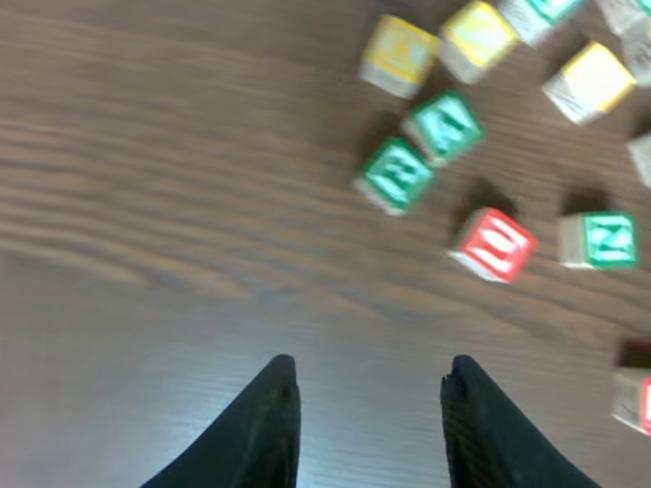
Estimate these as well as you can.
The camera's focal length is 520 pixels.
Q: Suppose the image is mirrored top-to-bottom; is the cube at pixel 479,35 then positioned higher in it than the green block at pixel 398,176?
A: No
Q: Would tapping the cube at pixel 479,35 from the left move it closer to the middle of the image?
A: No
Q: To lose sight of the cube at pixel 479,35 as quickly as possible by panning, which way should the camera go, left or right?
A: Left
